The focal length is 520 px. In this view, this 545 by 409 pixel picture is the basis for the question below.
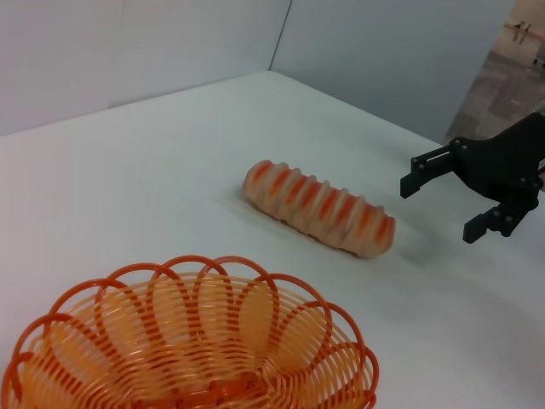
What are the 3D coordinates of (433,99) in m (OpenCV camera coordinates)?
(0.270, -0.175, 0.845)

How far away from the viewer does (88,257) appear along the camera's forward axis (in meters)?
0.345

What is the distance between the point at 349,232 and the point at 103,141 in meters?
0.245

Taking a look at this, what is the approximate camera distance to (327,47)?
2.733 feet

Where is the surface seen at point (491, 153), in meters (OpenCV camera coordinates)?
(0.177, -0.042, 0.412)

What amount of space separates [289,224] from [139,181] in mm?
134

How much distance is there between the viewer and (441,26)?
2.586 feet

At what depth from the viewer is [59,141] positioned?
46.4 cm

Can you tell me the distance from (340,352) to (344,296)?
0.088 meters

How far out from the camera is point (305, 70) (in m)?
0.857

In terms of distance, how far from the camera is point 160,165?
48.0cm

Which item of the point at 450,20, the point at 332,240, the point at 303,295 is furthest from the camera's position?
the point at 450,20

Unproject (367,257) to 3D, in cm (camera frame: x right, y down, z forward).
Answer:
(8.4, 4.2, 43.5)

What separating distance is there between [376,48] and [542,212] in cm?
35.1

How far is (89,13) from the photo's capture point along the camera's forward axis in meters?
0.459

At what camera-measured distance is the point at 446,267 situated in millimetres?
468

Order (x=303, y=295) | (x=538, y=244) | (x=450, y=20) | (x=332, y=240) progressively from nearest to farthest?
(x=303, y=295)
(x=332, y=240)
(x=538, y=244)
(x=450, y=20)

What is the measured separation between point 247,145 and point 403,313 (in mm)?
267

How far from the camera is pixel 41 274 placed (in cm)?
32.0

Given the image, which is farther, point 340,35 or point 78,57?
point 340,35

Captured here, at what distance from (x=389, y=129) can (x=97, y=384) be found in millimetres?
605

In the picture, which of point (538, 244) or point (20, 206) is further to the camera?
point (538, 244)

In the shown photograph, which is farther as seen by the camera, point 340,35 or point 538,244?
point 340,35
